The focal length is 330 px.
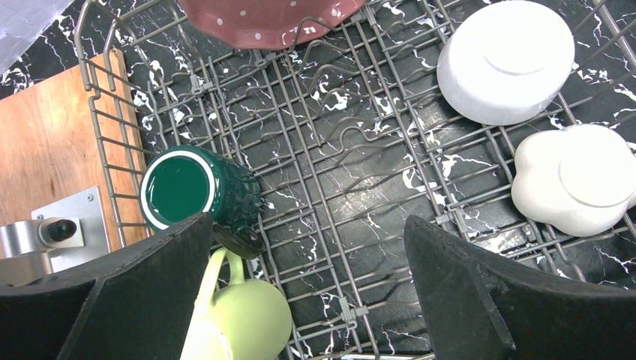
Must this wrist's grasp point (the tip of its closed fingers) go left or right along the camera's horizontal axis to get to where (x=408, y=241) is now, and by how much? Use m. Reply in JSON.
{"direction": "right", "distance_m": 0.046}

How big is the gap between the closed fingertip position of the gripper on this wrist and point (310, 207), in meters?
0.189

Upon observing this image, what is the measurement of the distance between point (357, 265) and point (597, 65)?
0.297 meters

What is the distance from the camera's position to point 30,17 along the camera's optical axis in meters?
0.438

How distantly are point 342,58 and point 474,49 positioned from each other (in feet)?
0.445

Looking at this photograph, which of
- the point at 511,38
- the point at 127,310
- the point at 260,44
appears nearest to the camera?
the point at 127,310

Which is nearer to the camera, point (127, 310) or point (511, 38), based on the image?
point (127, 310)

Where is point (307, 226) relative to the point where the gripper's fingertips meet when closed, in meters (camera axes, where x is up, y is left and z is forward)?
(-0.027, 0.002, 0.192)

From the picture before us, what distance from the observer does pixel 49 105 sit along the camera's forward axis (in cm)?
41.9

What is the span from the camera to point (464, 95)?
0.949ft

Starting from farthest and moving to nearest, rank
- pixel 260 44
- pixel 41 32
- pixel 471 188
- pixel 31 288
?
1. pixel 41 32
2. pixel 260 44
3. pixel 471 188
4. pixel 31 288

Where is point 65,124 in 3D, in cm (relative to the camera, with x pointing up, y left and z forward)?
(7.5, 31.5, 41.0)

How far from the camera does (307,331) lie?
1.076ft

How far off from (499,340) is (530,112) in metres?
0.275

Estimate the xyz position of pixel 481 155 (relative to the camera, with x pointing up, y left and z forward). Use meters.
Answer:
(0.027, -0.166, 0.314)

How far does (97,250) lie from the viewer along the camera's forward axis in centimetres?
37.2

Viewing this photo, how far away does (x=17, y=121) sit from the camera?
1.403 feet

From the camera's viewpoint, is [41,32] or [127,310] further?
[41,32]

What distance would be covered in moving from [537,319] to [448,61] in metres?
0.281

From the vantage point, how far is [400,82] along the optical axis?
33.1 cm

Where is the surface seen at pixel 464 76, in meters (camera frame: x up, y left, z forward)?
(0.093, -0.134, 0.282)

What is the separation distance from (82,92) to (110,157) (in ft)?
0.337

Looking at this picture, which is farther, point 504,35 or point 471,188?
point 471,188

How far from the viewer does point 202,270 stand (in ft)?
0.456

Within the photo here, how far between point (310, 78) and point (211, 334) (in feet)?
0.884

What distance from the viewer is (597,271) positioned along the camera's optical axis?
0.283 metres

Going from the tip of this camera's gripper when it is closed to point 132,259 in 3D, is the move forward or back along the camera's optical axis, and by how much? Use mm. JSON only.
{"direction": "back", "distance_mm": 61}
